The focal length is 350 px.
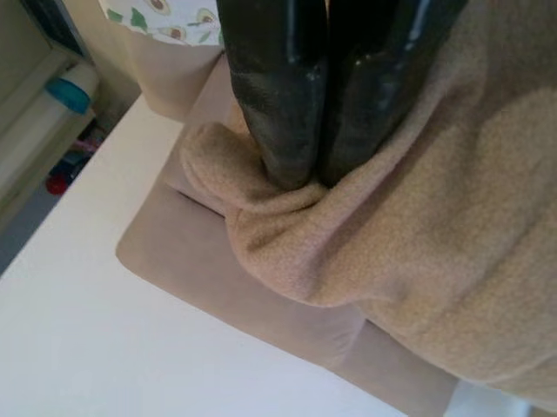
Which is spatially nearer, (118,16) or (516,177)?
(516,177)

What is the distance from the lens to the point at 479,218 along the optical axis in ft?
0.264

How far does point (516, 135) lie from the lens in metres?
0.078

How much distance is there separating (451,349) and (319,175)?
59mm

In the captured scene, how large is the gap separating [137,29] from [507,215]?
70.2cm

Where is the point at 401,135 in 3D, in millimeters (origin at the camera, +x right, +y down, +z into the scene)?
(28, -17, 79)

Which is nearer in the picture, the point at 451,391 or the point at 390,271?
the point at 390,271

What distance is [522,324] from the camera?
8.2 centimetres

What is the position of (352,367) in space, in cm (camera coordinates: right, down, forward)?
(18.5, 38.9, 86.1)

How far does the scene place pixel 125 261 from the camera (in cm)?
81.9

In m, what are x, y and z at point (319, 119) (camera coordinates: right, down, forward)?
(0.008, -0.017, 0.066)

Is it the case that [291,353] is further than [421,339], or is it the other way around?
[291,353]

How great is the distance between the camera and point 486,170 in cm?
8.0

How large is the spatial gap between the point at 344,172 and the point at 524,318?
2.16 inches

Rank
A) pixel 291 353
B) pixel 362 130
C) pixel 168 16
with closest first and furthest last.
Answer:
1. pixel 362 130
2. pixel 168 16
3. pixel 291 353

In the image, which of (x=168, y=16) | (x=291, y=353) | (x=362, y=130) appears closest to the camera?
(x=362, y=130)

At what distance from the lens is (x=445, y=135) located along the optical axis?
3.21 inches

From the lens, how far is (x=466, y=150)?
81 mm

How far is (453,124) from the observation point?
8.2 centimetres

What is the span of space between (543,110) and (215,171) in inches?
2.99

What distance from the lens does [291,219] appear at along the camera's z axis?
90 millimetres

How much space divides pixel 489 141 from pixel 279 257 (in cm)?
5.6

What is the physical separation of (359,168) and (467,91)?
3.2 cm
